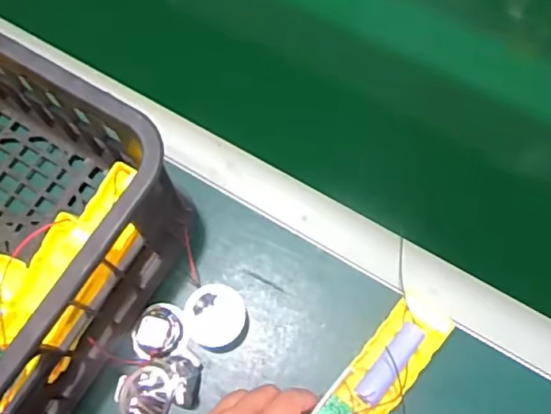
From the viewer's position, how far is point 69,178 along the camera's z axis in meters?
0.488

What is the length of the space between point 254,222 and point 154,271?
0.092 metres

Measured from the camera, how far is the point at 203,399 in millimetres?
432

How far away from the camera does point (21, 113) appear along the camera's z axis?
0.502 metres

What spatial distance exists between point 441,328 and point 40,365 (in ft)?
0.920

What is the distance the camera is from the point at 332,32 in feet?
2.906

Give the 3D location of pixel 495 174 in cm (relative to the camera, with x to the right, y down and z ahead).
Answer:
(32.9, -4.9, 84.7)

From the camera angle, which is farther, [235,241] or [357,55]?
[357,55]

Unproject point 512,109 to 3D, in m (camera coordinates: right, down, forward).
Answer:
(0.341, -0.140, 0.815)

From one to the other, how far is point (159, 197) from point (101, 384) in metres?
0.151

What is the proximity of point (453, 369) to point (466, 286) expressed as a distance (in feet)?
0.217

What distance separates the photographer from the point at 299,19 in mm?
912

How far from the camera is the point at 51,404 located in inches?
16.52

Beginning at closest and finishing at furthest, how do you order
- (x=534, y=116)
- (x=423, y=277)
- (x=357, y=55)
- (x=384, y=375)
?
(x=384, y=375)
(x=423, y=277)
(x=534, y=116)
(x=357, y=55)

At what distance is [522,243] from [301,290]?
508 millimetres

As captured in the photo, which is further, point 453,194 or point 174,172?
point 453,194

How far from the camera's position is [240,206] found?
0.489 m

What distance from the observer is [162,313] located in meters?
0.445

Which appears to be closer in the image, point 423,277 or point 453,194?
point 423,277

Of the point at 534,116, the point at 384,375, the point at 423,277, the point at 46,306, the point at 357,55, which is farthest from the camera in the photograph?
the point at 357,55

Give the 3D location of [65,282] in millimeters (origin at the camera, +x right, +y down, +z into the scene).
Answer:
(-121, 44, 327)

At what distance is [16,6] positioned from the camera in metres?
1.000

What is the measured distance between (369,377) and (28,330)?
0.232 meters
